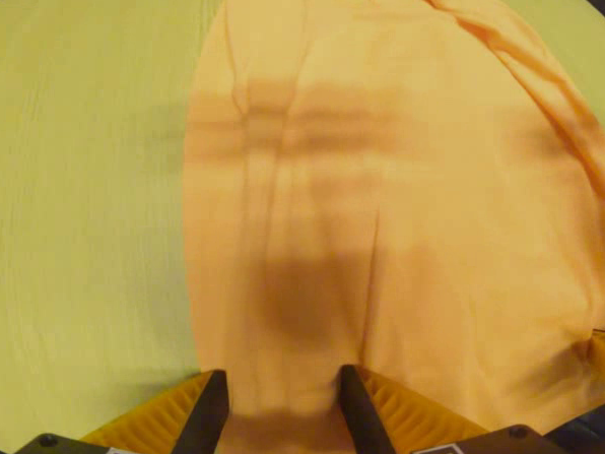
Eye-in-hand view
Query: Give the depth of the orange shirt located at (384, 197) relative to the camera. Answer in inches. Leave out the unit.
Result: 6.0
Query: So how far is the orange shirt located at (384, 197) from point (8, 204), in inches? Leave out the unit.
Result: 8.7
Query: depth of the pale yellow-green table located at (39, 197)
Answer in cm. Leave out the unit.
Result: 14.3
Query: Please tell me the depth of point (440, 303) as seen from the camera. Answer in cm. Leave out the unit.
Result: 14.3
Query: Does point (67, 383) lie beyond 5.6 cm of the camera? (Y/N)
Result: Y
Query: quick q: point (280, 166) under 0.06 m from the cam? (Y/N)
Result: N
